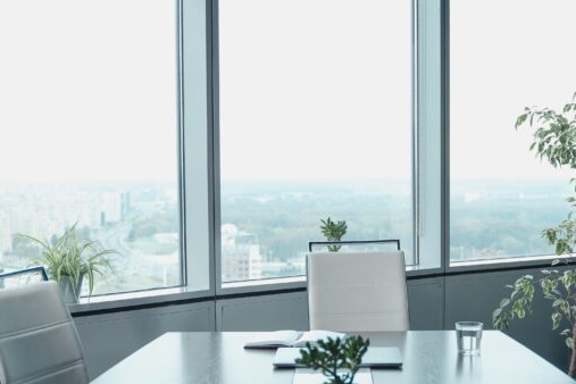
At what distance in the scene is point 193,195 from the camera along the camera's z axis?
4.34 m

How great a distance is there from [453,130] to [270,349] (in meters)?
2.75

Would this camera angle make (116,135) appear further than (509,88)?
No

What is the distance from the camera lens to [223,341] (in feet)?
9.37

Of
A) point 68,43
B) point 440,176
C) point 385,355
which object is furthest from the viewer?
point 440,176

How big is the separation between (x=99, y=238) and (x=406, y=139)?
6.45ft

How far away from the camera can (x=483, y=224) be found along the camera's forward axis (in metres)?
5.17

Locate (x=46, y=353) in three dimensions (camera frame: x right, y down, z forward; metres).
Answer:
(-0.78, 0.53, 2.66)

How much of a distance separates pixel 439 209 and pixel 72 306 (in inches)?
89.0

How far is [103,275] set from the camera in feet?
13.6

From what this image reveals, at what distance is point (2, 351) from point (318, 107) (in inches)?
105

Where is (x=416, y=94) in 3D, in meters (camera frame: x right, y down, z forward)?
(0.80, -0.60, 5.00)

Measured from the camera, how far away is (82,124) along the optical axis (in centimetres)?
415

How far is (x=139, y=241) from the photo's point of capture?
4270mm

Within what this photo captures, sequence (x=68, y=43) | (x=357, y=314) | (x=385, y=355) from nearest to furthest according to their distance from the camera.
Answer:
(x=385, y=355) → (x=357, y=314) → (x=68, y=43)

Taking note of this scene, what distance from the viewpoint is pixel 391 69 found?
4.95 m

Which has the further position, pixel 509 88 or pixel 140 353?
pixel 509 88

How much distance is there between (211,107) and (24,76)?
2.99 ft

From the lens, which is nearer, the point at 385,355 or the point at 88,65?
the point at 385,355

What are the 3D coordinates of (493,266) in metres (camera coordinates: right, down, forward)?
(1.32, 0.48, 5.08)

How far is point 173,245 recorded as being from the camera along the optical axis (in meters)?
4.35

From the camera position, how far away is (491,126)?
519cm

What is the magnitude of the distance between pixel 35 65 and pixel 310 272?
1.70 meters
